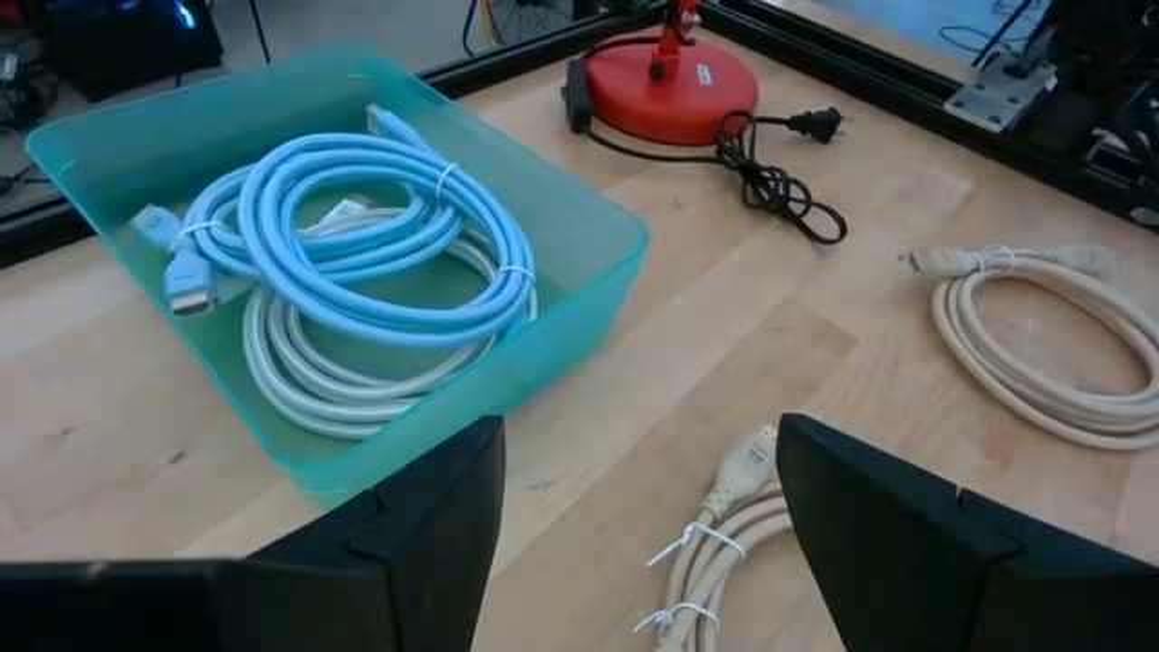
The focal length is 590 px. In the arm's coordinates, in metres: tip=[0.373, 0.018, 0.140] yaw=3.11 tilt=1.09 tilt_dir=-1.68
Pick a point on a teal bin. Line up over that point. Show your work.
Teal bin: pixel (134, 154)
Going straight down, the gripper lands at: (550, 648)
Gap right in the image ≈ -0.243 m
Gap up in the image ≈ 0.226 m
Image right, in the arm's axes = (cos(yaw), sin(yaw)) = (cos(3.11), sin(3.11)) = (-1.000, 0.032)
Image up, in the arm's axes = (-sin(yaw), cos(yaw)) = (-0.032, -1.000)
Move = gap right × image right + gap up × image up = -0.243 × (-1.000, 0.032) + 0.226 × (-0.032, -1.000) = (0.236, -0.234) m
Goal = tip + move = (0.373, 0.018) + (0.236, -0.234) = (0.609, -0.216) m
Length of the move = √(0.236² + (-0.234)²) = 0.332 m
Lined up already (within 0.02 m)? 0.332 ≥ 0.02, so no
